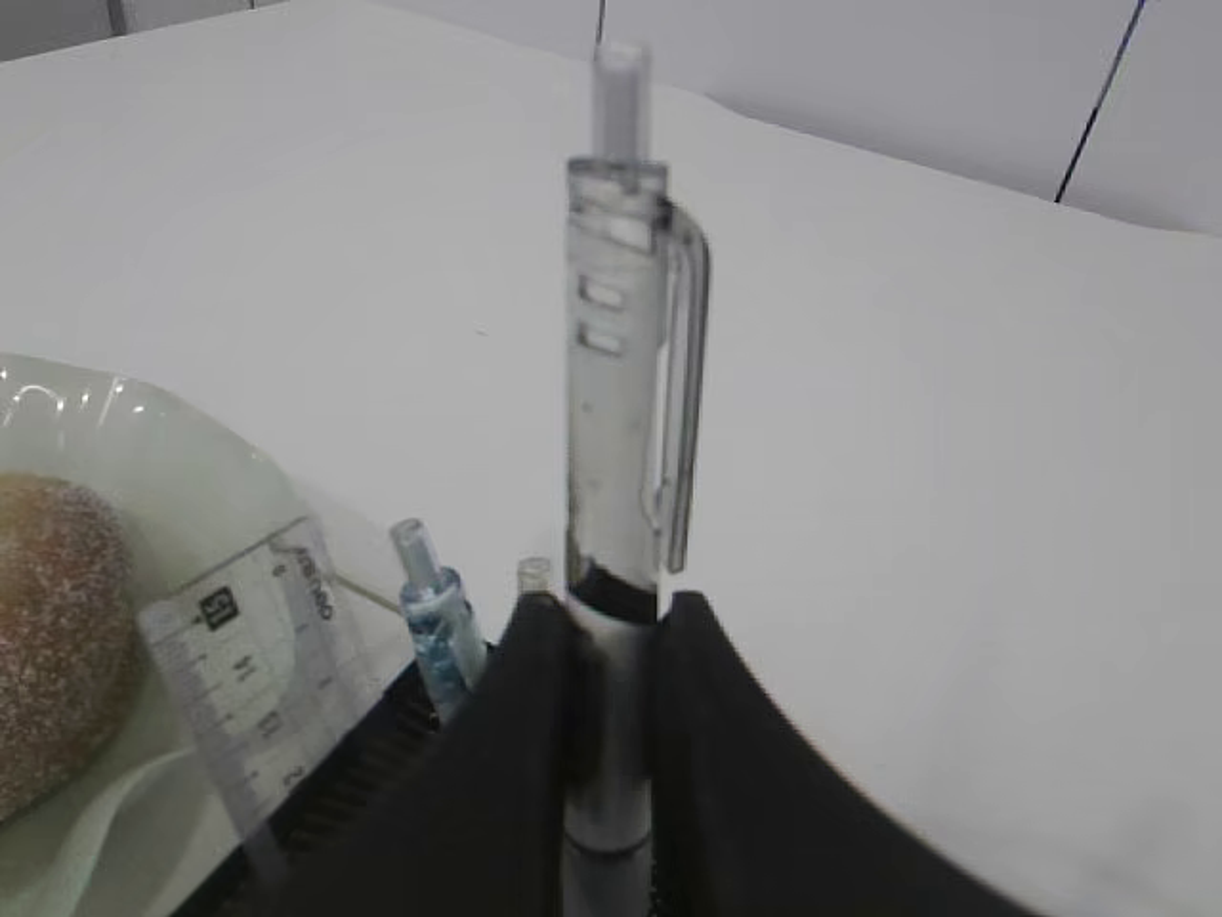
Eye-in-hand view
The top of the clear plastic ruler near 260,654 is fourteen centimetres above the work surface.
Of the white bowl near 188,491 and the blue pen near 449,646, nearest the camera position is the blue pen.
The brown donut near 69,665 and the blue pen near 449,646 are thirteen centimetres apart.
